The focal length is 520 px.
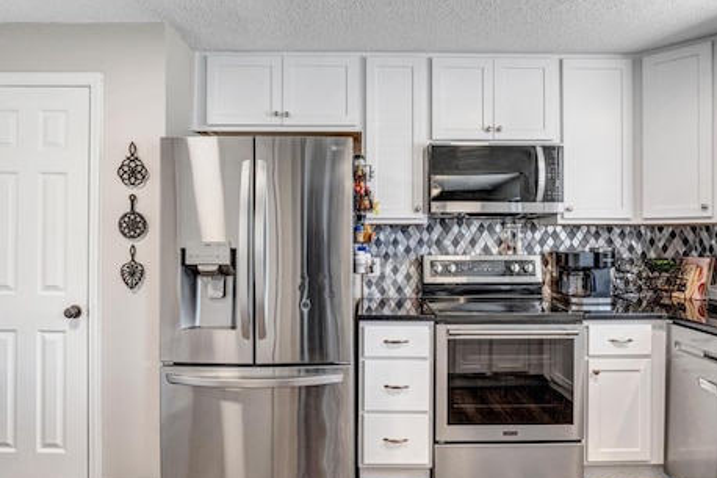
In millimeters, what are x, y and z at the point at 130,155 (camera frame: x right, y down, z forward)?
(-1140, -416, 2654)

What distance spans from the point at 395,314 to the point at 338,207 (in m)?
0.64

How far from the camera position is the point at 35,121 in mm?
2678

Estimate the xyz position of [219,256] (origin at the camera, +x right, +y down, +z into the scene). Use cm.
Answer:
(-64, 8, 242)

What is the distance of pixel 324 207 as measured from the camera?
8.04ft

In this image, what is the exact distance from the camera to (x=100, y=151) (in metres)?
2.67

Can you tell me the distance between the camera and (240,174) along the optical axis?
96.1 inches

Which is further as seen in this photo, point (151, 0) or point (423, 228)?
point (423, 228)

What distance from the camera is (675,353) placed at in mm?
2563

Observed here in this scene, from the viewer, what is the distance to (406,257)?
3.29 meters

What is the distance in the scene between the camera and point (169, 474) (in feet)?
8.10

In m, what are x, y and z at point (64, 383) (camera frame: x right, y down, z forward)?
(-1.47, 0.73, 2.66)

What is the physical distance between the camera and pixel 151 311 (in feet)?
8.68

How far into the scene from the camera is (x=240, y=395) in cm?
244

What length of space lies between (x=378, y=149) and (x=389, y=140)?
9 centimetres

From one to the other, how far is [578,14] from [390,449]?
2355 mm

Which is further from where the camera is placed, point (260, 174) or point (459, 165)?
point (459, 165)

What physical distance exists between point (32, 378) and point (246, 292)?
1.23m

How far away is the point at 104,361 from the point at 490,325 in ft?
6.41

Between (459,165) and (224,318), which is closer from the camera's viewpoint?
(224,318)

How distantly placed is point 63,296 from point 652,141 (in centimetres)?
328
